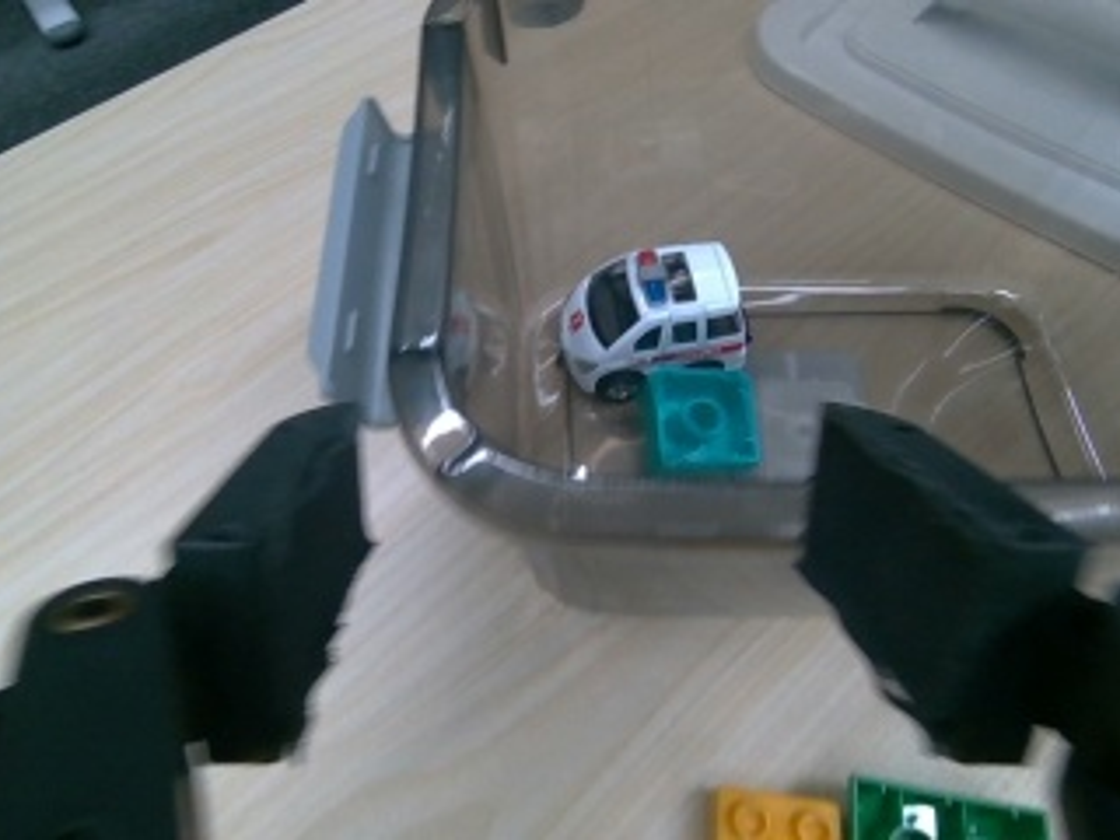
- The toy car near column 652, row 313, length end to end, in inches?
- approximately 2.5 inches
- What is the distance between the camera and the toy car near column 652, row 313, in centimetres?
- approximately 24.6 centimetres
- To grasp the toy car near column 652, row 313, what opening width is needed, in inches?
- approximately 1.5 inches
